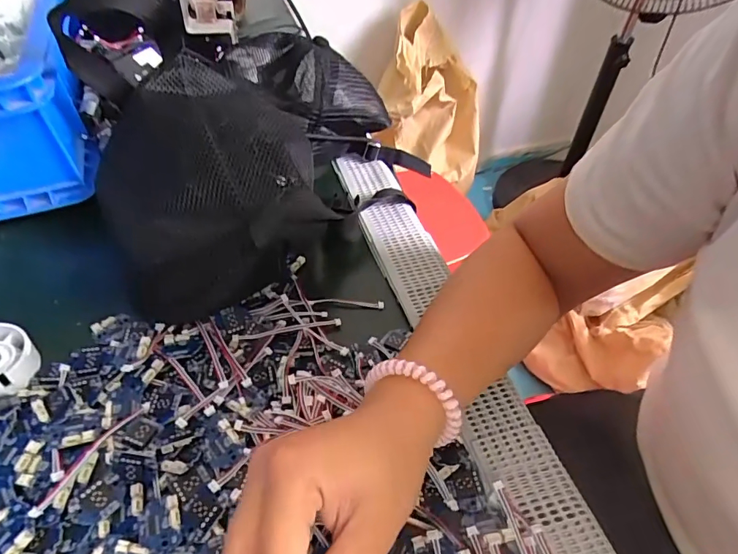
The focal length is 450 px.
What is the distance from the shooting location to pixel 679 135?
0.736ft

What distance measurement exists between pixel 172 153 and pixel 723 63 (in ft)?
1.131

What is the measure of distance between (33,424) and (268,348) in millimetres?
156

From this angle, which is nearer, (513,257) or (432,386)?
(432,386)

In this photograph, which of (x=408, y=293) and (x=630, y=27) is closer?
(x=408, y=293)

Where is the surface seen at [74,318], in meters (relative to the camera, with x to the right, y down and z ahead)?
(-0.235, 0.033, 0.343)

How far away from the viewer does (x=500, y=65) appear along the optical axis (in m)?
1.813

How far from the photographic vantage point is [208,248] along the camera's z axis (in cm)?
34.1

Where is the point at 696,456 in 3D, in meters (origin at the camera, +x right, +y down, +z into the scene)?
(0.169, 0.093, 0.241)

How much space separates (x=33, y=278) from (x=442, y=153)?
112.2 centimetres

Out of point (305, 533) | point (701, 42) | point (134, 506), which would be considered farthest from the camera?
point (134, 506)

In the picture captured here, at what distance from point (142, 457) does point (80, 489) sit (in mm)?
38

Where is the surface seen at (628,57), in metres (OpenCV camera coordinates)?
(0.671, -0.570, 1.234)

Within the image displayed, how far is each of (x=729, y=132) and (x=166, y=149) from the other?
355 millimetres

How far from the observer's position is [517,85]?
5.561 ft

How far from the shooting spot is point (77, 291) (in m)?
0.353

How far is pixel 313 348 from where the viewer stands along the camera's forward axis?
334 mm

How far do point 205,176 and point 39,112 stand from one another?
0.139 m

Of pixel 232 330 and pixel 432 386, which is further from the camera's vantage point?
pixel 232 330

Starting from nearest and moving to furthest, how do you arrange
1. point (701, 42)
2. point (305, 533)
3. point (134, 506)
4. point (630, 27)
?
point (305, 533)
point (701, 42)
point (134, 506)
point (630, 27)

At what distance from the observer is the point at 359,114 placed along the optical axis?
45.7cm

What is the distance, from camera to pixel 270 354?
0.329 metres

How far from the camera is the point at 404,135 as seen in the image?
46.76 inches
